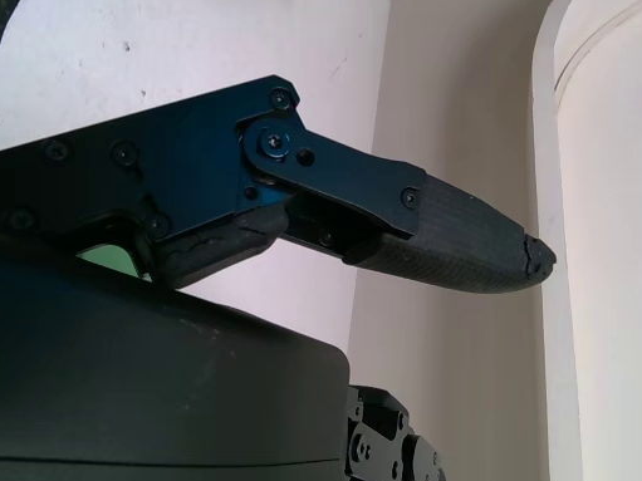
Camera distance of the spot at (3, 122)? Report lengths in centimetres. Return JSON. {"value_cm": 19}
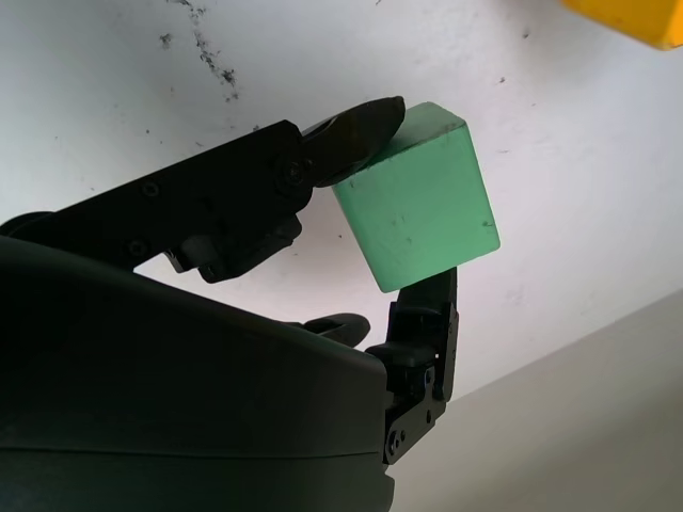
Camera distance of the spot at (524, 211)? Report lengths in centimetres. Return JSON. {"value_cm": 34}
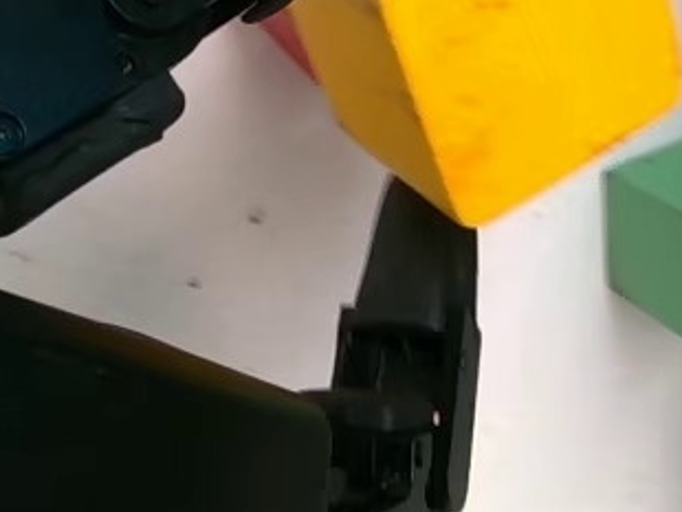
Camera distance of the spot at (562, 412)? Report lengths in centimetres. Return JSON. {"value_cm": 35}
